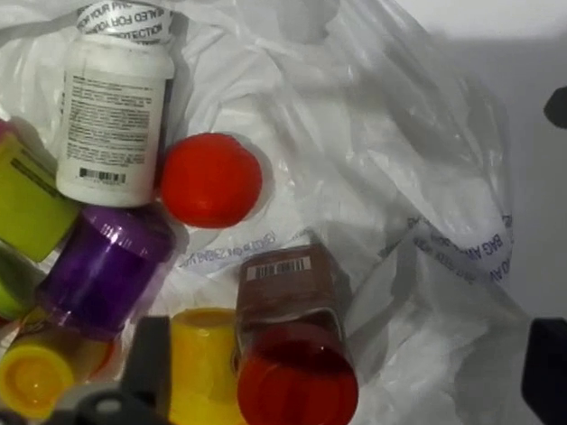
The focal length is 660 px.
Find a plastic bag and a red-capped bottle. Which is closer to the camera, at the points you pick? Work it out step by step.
Plastic bag: at (317, 75), depth ≈ 27.5 cm
Red-capped bottle: at (297, 374), depth ≈ 23.5 cm
Compare the depths: 23.5 < 27.5
Closer: red-capped bottle
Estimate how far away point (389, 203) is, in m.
0.297
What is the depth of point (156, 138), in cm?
27.6
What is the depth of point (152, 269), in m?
0.302
